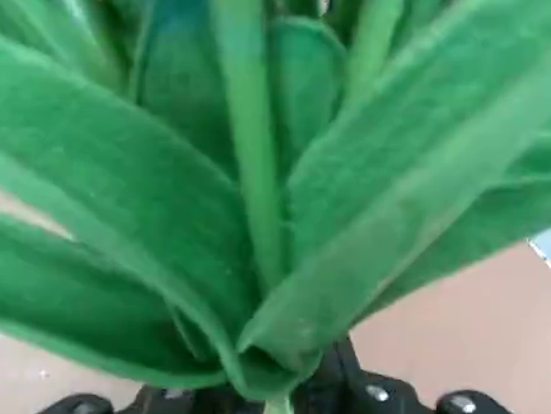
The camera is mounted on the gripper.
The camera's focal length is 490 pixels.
[request] distance from camera to pixel <400, 316>?
[reply] roughly 69 cm
[request] At what distance from the camera does pixel <465, 386> appear?
[reply] roughly 69 cm
[request] Straight-line distance, pixel <48, 376> to pixel <6, 357>?
[reply] roughly 5 cm
[request] Give me the depth of pixel <6, 357>.
[reply] roughly 57 cm
[request] How much more remote from the camera is pixel <544, 339> than pixel <48, 376>?
[reply] roughly 16 cm
[request] Can you tell how far pixel <505, 277> is from the camera?
[reply] roughly 74 cm
